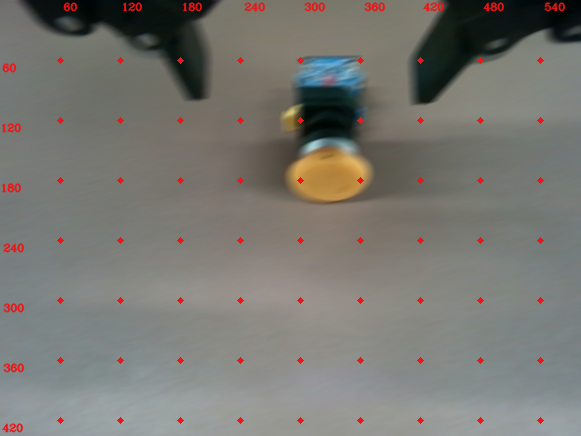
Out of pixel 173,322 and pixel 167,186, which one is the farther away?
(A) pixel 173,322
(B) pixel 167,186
B
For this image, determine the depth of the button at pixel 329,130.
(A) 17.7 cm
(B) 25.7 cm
A
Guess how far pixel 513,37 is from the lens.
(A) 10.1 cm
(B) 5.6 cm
A
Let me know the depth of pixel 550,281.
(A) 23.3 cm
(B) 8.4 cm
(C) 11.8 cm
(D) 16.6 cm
D
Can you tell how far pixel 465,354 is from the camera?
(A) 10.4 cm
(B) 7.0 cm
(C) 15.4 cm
C
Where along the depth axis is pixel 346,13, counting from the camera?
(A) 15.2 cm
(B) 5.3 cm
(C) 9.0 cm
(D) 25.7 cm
D
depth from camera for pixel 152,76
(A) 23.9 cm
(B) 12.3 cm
A
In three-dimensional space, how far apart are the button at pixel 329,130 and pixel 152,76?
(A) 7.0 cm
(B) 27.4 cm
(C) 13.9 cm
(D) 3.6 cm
C
